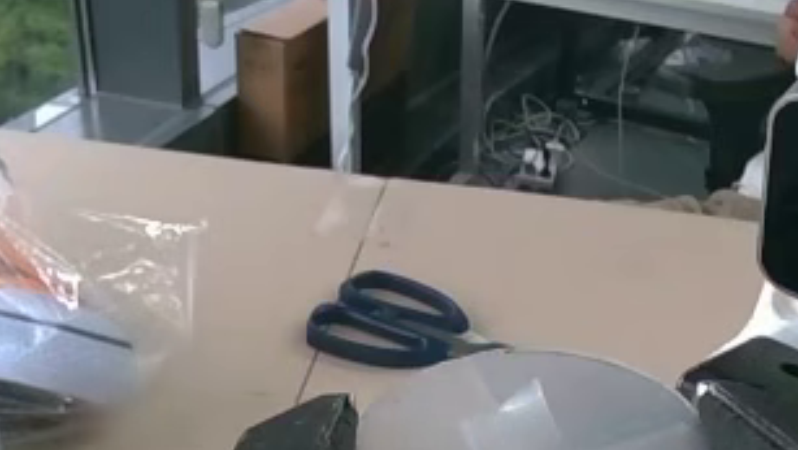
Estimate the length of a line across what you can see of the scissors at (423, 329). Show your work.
Actual span ≈ 9.1 cm
Edge pixels: (321, 304), (495, 348)
Span in pixels = √((495 − 321)² + (348 − 304)²) = 179 px
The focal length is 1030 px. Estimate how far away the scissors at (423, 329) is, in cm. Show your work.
Distance = focal length × actual span / span in pixels = 1030 × 9.1 / 179 = 52.4 cm
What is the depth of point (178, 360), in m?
0.49
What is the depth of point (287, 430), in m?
0.09
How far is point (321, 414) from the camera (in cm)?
10.0
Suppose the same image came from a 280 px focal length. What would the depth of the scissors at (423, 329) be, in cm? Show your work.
Distance = focal length × actual span / span in pixels = 280 × 9.1 / 179 = 14.2 cm
